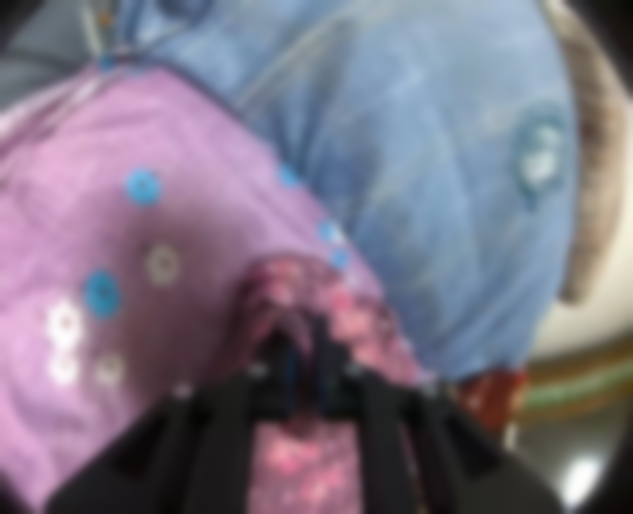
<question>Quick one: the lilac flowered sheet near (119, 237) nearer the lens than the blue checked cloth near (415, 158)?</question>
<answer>Yes</answer>
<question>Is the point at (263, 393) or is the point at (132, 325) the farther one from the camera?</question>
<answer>The point at (132, 325)</answer>
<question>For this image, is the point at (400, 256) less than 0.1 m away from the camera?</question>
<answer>No</answer>
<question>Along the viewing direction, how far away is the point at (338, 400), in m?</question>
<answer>0.068 m</answer>
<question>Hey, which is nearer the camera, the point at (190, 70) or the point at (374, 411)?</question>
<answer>The point at (374, 411)</answer>
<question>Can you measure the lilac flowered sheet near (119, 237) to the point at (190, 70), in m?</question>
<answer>0.160 m</answer>
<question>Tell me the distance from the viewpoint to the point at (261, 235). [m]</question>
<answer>0.207 m</answer>
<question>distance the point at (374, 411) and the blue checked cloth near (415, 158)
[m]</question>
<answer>0.202 m</answer>
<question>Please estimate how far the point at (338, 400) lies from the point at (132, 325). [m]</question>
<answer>0.133 m</answer>
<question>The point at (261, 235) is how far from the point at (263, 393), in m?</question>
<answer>0.153 m</answer>
